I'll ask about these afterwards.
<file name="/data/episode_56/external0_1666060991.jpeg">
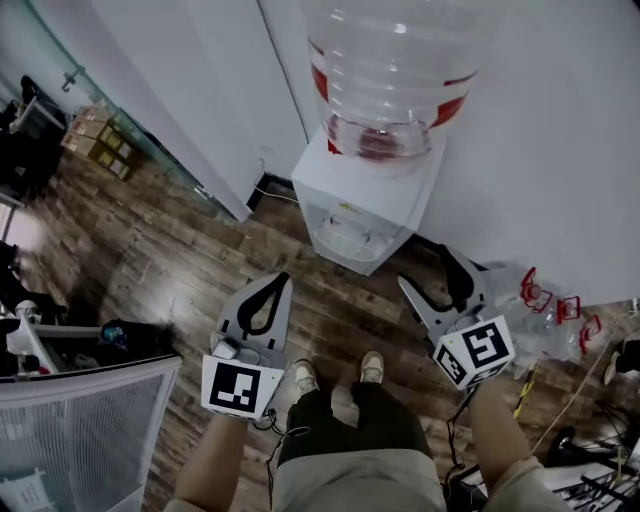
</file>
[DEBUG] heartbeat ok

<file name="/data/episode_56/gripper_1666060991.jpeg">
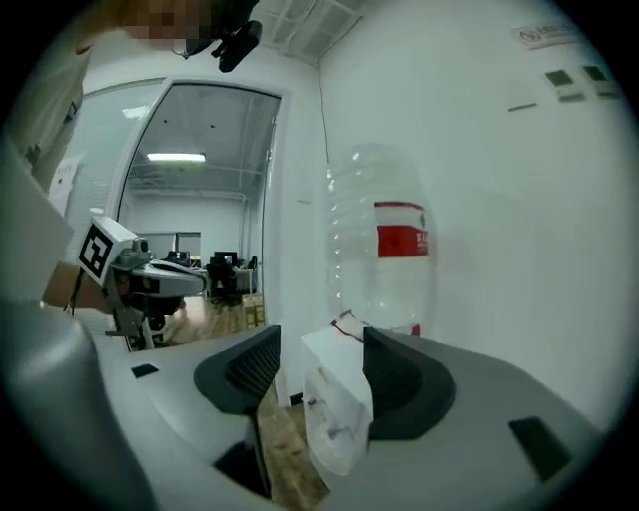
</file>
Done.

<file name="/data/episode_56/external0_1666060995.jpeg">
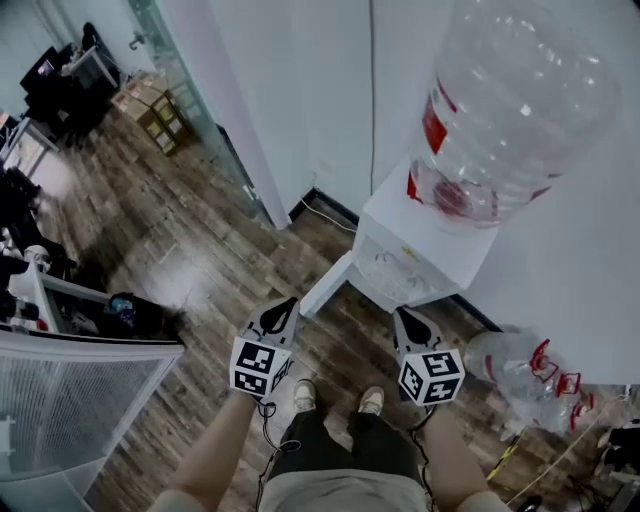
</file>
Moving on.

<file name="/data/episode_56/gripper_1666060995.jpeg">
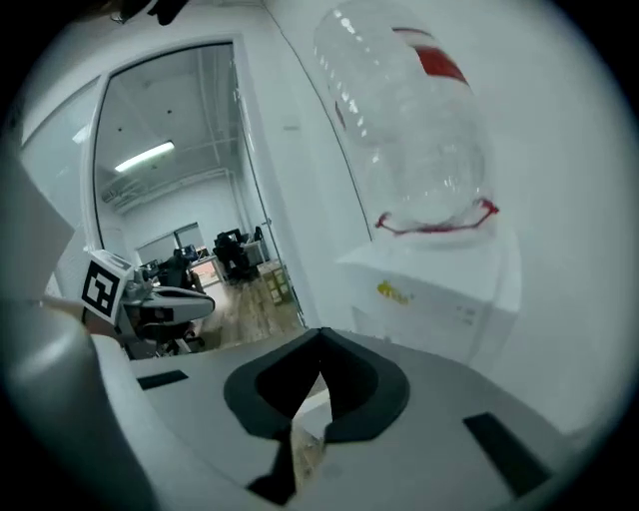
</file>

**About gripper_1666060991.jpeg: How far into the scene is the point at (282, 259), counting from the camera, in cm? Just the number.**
84

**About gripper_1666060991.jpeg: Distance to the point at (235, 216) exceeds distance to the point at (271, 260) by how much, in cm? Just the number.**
307

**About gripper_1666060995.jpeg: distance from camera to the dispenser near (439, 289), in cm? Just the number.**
13

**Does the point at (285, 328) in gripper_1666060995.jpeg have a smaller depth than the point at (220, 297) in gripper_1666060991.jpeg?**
Yes.

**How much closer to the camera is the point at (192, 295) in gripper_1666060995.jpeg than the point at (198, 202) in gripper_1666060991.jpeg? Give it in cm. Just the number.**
321

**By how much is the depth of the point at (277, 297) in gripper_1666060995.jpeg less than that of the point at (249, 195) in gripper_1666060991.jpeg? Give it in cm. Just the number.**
204

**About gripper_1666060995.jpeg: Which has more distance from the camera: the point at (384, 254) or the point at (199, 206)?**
point at (199, 206)

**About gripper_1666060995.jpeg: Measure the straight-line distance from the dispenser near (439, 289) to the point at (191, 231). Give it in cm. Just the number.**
481

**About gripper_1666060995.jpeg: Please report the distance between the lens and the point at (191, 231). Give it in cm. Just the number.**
328

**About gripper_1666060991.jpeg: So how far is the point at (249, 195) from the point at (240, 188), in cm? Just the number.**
32

